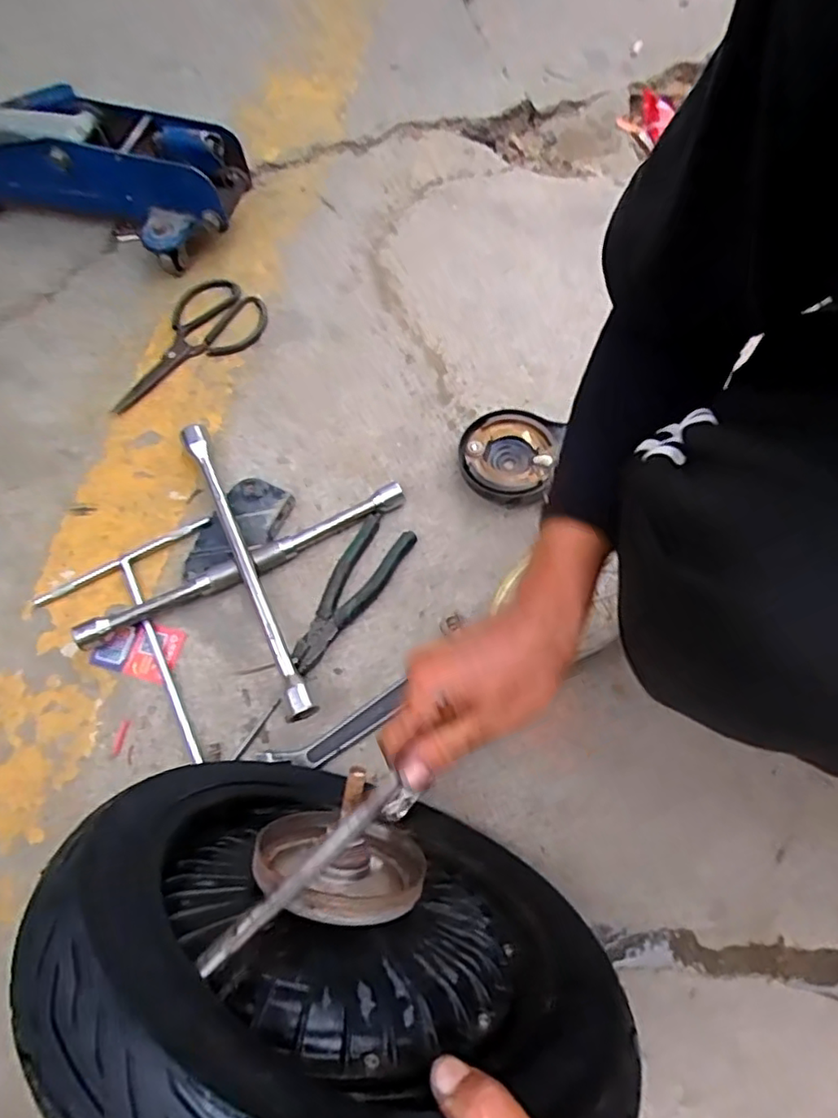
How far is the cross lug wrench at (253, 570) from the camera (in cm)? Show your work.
Edge pixels: (397, 483), (293, 720)
True size across the line of sight ≈ 26.4 cm
Apparent size = √((397 − 293)² + (720 − 483)²) = 259 px
Focal length ≈ 630 px
Depth = focal length × true size ÷ apparent size = 630 × 26.4 ÷ 259 = 64.2 cm
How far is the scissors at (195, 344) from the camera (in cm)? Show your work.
Edge pixels: (112, 408), (266, 328)
True size across the line of sight ≈ 21.0 cm
Apparent size = √((266 − 112)² + (408 − 328)²) = 174 px
Depth = focal length × true size ÷ apparent size = 630 × 21.0 ÷ 174 = 76.0 cm
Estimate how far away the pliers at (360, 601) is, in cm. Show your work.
Edge pixels: (405, 531), (302, 676)
True size across the line of sight ≈ 18.0 cm
Apparent size = √((405 − 302)² + (676 − 531)²) = 178 px
Depth = focal length × true size ÷ apparent size = 630 × 18.0 ÷ 178 = 63.7 cm
